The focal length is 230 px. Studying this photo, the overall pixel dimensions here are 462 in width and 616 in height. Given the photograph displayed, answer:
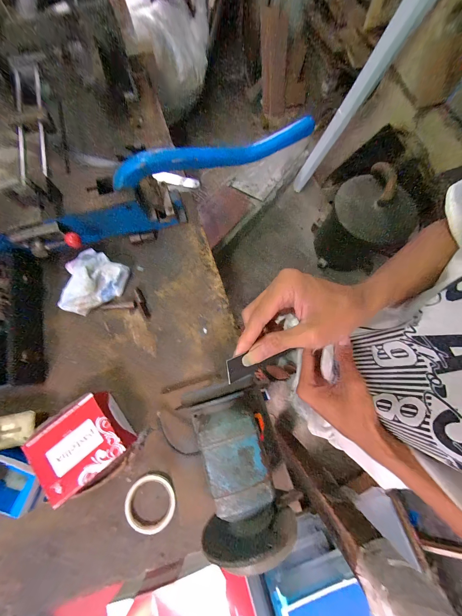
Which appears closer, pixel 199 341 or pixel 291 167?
pixel 199 341

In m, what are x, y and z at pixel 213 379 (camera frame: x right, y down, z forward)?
(-0.038, 0.157, 0.500)

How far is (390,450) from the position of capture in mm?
247

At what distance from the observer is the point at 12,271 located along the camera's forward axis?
51.2cm

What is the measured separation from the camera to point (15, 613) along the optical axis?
15.00 inches

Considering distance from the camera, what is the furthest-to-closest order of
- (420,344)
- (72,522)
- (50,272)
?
(50,272) → (72,522) → (420,344)

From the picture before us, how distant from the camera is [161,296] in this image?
0.561m

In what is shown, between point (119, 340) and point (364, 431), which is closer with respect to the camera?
point (364, 431)

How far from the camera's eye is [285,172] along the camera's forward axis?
1.517 metres

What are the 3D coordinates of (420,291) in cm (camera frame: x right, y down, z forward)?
(24.0, -2.1, 28.9)

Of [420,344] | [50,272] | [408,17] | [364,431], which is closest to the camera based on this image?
[420,344]

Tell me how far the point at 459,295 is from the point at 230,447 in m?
0.313

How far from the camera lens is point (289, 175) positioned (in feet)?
5.099

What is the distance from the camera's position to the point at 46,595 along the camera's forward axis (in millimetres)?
388

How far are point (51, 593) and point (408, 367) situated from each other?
667 mm

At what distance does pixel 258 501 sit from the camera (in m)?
0.303

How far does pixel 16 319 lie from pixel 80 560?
47.8 cm

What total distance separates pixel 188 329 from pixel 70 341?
267 mm

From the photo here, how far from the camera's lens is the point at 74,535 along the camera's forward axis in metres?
0.432

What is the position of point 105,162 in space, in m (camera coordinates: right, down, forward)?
(-0.368, -0.425, 0.669)

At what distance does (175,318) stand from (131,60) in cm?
81.6

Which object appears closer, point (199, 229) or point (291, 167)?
point (199, 229)

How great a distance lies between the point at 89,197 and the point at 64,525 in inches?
26.37
